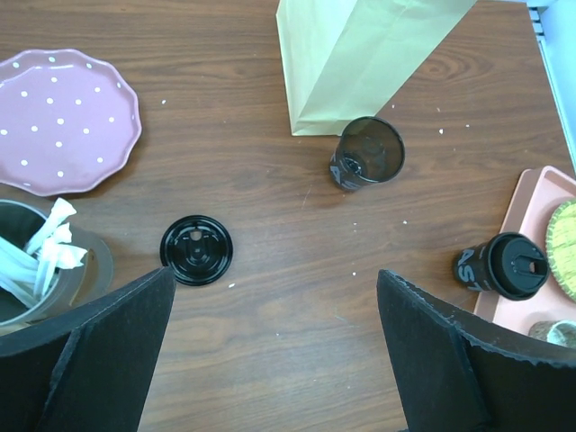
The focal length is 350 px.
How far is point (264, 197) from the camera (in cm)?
49.8
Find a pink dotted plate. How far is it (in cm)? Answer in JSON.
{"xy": [63, 118], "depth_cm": 44.8}
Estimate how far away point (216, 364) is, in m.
0.440
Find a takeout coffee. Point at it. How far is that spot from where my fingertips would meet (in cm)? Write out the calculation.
Where the fingertips would meet: at (274, 276), depth ~ 14.8 cm
Takeout coffee: at (504, 263), depth ~ 44.1 cm
Ahead = object depth - fingertip depth = 44.1 - 14.8 = 29.3 cm
Right of the fingertips ~ 27.5 cm
Down from the fingertips ~ 3.2 cm
Straight-line distance = sqrt(ahead**2 + right**2 + down**2) = sqrt(29.3**2 + 27.5**2 + 3.2**2) = 40.3 cm
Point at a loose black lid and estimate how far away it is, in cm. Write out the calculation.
Location: (196, 249)
Edges: (171, 225), (222, 275)
Size in pixels = sqrt((222 - 171)**2 + (275 - 225)**2) = 71 px
Physical size ~ 8.9 cm
Distance from the camera = focal length * physical size / size in pixels = 350 * 8.9 / 71 = 43.9 cm
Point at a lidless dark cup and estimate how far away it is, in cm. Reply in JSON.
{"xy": [369, 153], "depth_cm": 51.7}
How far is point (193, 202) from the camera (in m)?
0.473
